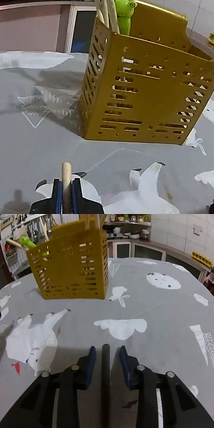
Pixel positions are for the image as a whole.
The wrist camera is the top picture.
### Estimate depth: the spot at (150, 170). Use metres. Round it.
0.22 m, roughly.

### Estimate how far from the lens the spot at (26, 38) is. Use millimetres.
Looks like 1113 mm.

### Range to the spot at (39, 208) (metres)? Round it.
It's about 0.08 m away.

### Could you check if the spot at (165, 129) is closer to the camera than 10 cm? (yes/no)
no

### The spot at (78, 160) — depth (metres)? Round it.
Somewhere near 0.21 m.

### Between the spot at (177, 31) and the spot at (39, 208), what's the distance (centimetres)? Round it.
I get 27 cm.

